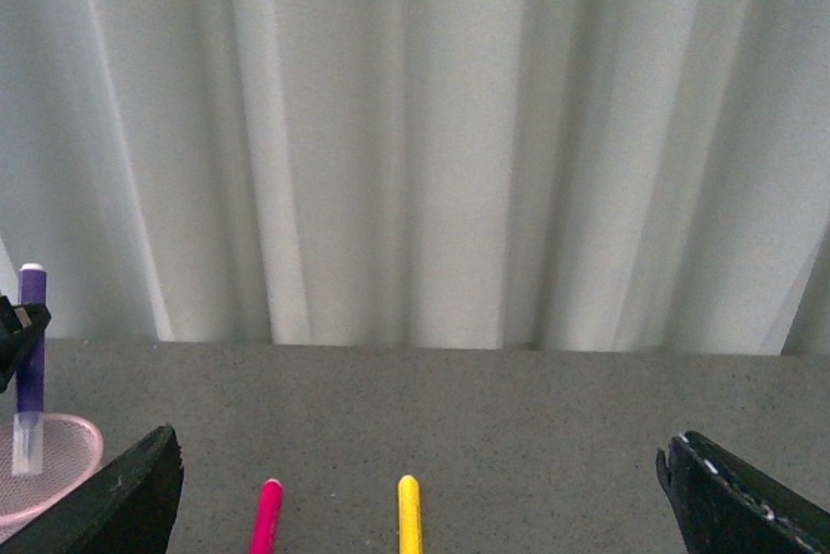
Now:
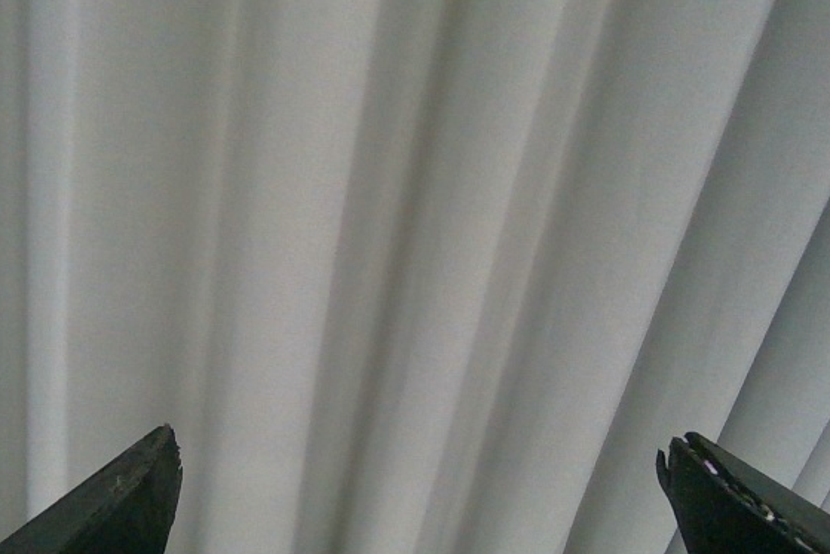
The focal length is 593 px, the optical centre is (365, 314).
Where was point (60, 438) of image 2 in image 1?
[287, 162]
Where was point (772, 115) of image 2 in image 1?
out of view
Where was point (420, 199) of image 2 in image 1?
out of view
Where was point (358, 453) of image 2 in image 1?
[567, 175]
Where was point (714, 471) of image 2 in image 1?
on the gripper
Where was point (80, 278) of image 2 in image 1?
out of view
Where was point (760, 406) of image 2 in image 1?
out of view
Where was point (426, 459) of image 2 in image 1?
[645, 164]
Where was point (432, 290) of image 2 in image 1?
out of view
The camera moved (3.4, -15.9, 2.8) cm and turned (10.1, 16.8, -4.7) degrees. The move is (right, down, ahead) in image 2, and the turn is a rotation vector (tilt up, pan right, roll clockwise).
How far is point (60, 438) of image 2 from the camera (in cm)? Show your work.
In image 1: (287, 162)
Lens distortion: small
With the camera's turn undone = (287, 162) rotated by (-10.1, -16.8, 4.7) degrees = (112, 249)
Disparity in y = 249 - 438 = -189 px
Pixels from centre = 249 - 314 = -65 px
Depth = (focal length · move down - pixels from centre · move ahead) / disparity = (593 · (-15.9) - (-65) · 2.8) / (-189) = (-9428.7 - (-182)) / (-189) = -9246.7 / (-189) = 48.9 cm
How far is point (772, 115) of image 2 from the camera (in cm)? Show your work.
In image 1: out of view, so can't triangulate
Estimated depth ≈ 48.8 cm
